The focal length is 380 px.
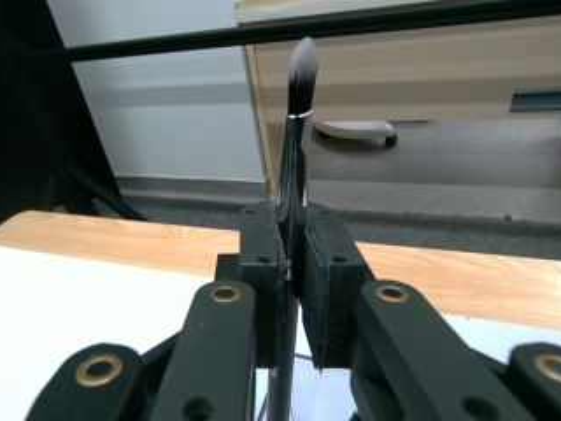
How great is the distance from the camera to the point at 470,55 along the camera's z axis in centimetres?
114.0

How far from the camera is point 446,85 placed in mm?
1208

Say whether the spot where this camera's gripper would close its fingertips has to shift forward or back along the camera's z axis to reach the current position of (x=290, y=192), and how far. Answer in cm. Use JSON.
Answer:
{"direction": "back", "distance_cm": 2.0}

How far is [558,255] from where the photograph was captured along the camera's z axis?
46.51 inches

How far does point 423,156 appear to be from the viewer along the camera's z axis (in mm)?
1721

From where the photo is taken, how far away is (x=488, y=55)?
1128 mm

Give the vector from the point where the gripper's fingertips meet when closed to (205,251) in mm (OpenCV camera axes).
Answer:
(-85, 40, 312)

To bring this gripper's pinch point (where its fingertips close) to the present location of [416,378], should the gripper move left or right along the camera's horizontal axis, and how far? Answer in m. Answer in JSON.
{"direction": "right", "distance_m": 0.018}

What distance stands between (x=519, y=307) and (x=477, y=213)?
3.791 feet

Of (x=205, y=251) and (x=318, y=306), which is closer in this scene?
(x=318, y=306)

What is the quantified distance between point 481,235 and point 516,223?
0.134 meters

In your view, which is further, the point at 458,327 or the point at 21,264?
the point at 21,264

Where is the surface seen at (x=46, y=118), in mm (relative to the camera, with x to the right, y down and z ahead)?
(-841, -331, 1302)

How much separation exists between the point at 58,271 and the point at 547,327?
1.503 feet

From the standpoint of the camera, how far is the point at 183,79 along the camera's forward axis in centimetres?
138.9

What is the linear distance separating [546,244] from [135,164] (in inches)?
61.39

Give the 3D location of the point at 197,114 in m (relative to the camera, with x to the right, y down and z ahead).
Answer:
(-0.325, -0.371, 1.457)

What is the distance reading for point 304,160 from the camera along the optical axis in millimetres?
91

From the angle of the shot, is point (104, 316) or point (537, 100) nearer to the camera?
point (104, 316)

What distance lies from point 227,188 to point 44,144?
0.715 metres

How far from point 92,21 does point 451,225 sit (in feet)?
4.727

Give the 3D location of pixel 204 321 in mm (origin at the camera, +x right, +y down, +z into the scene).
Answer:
(-13, 18, 62)

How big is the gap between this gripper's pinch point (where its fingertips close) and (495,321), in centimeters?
25.1

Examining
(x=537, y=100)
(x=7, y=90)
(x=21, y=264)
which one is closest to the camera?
(x=21, y=264)

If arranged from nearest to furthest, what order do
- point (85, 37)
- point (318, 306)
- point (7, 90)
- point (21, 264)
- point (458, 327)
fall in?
1. point (318, 306)
2. point (458, 327)
3. point (21, 264)
4. point (7, 90)
5. point (85, 37)

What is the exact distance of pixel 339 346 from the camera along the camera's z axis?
8.2 centimetres

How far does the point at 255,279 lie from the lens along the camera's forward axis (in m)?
0.079
